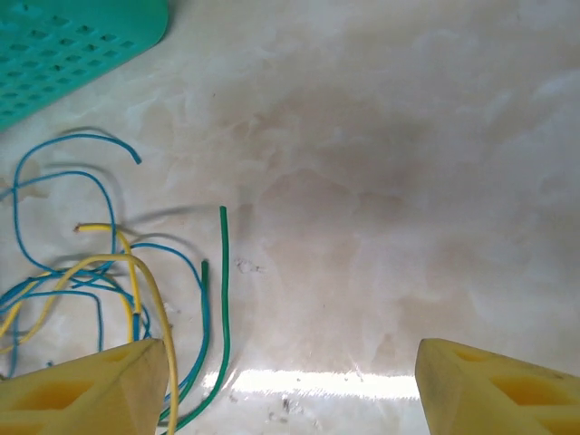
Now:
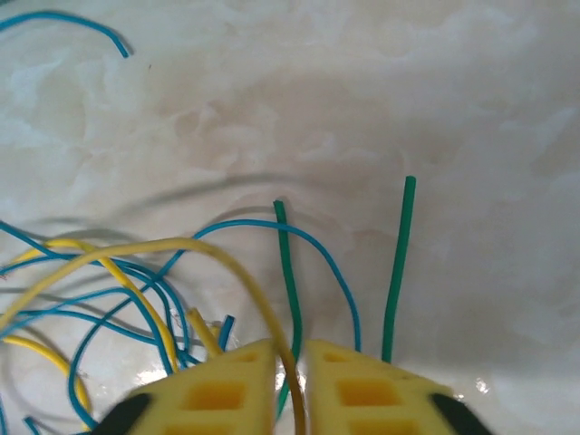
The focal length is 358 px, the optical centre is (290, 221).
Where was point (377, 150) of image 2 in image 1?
[371, 136]
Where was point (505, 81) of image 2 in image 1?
[458, 78]
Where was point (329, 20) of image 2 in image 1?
[332, 50]
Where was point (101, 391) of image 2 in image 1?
[188, 323]
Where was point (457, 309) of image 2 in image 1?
[437, 245]
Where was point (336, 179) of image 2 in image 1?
[344, 159]
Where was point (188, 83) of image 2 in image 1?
[240, 103]
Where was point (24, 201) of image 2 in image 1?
[134, 193]
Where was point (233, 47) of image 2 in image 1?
[268, 76]
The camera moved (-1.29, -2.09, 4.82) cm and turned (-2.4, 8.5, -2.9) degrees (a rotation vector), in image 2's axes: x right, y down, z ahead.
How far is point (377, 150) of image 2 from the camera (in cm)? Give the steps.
Same point in image 1: (371, 136)
Lens distortion: small
With the camera's turn undone = (371, 136) rotated by (2.4, -8.5, 2.9) degrees = (322, 125)
Parallax in x = 322 - 377 = -55 px
Pixels from centre = 322 - 290 = 32 px
Depth = (focal length * move right - pixels from centre * move ahead) / parallax = (358 * (-1.29) - 32 * 4.82) / (-55) = (-461.82 - 154.24) / (-55) = -616.06 / (-55) = 11.2 cm
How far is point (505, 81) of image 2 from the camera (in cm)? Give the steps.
Same point in image 1: (458, 78)
Lens distortion: small
With the camera's turn undone = (458, 78) rotated by (2.4, -8.5, 2.9) degrees = (406, 76)
Parallax in x = 406 - 505 = -99 px
Pixels from centre = 406 - 290 = 116 px
Depth = (focal length * move right - pixels from centre * move ahead) / parallax = (358 * (-1.29) - 116 * 4.82) / (-99) = (-461.82 - 559.12) / (-99) = -1020.94 / (-99) = 10.3 cm
